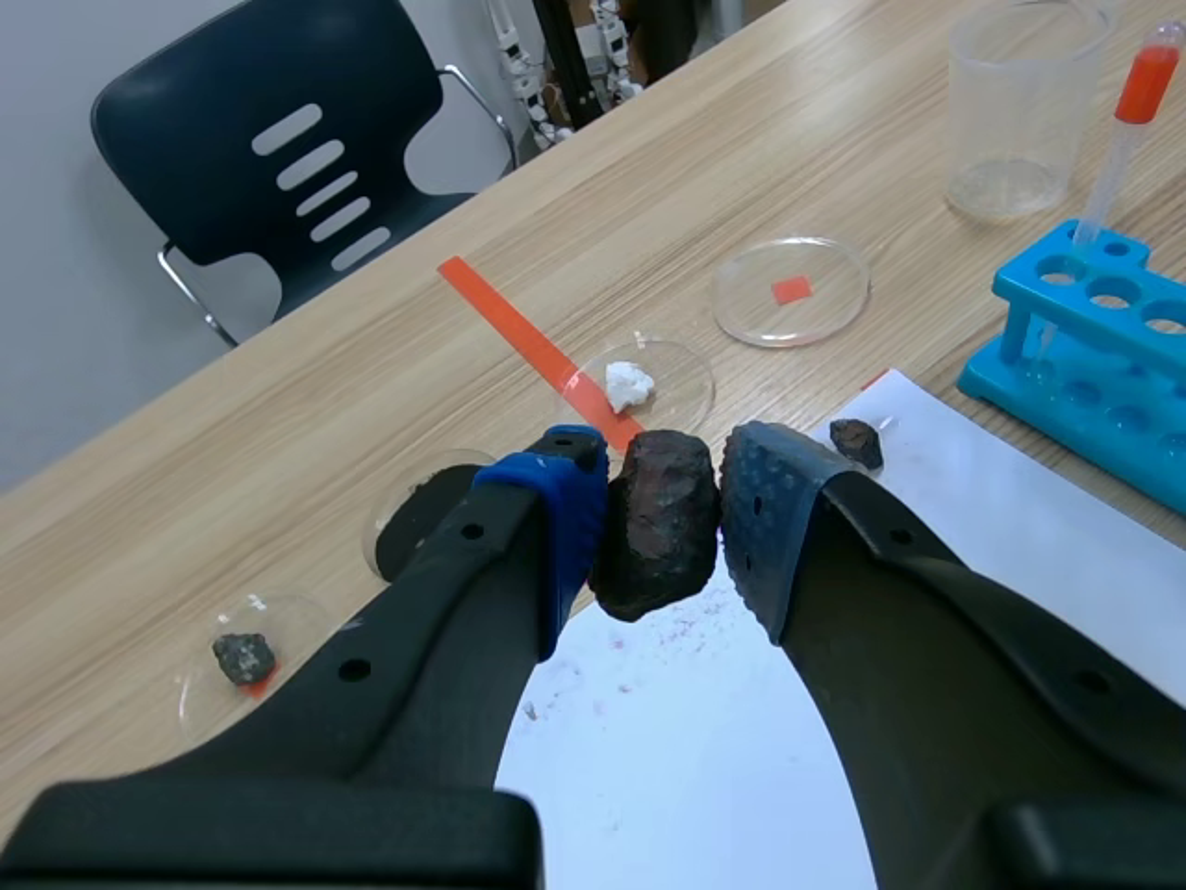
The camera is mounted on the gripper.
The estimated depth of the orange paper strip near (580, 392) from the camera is 0.43 meters.
